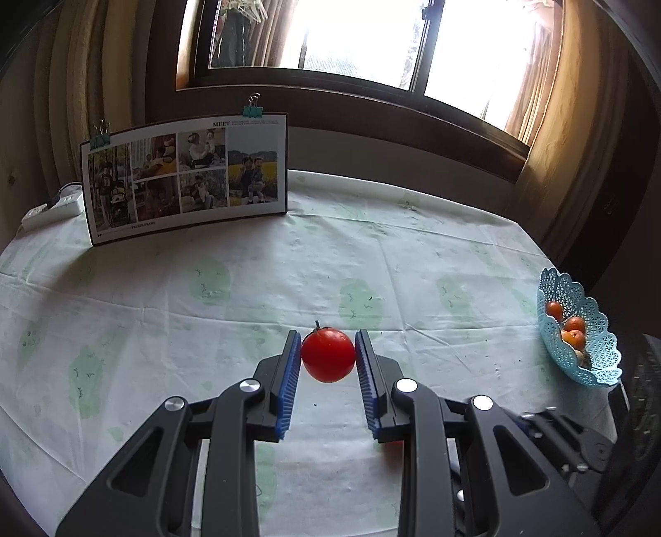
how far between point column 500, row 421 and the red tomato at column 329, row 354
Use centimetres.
Around 8.2 centimetres.
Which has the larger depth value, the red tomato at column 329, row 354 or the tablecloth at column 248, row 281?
The tablecloth.
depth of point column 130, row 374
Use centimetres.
Around 14.8 centimetres.
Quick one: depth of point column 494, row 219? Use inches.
Around 19.4 inches.
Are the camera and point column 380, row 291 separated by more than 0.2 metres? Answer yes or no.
Yes.
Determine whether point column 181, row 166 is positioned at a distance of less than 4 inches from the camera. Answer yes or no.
No.
